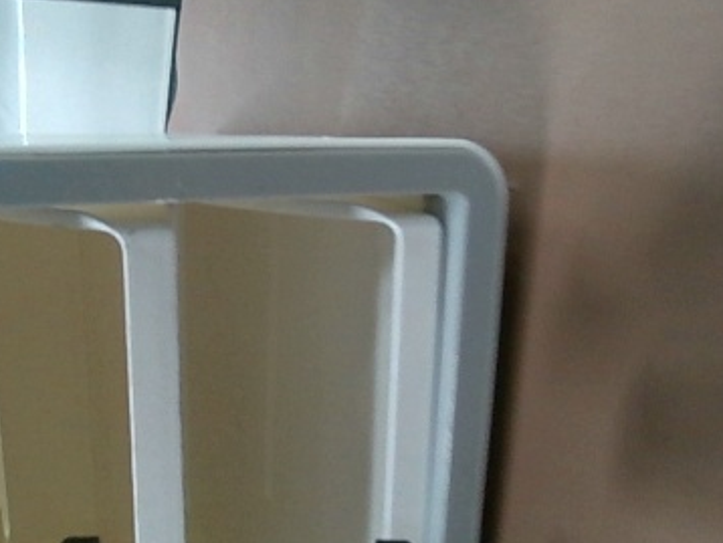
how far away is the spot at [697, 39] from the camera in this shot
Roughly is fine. 16 centimetres
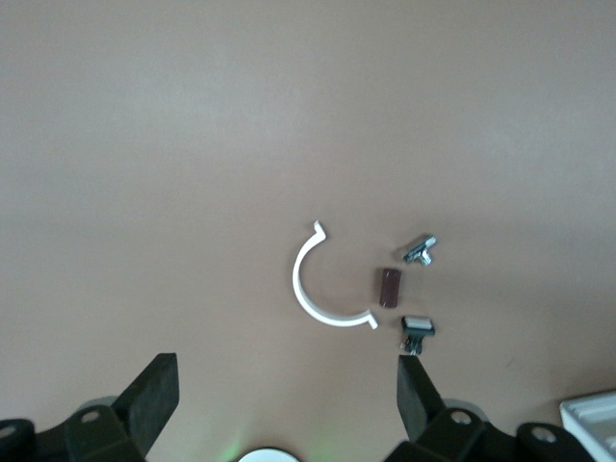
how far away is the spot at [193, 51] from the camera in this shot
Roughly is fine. 57 centimetres
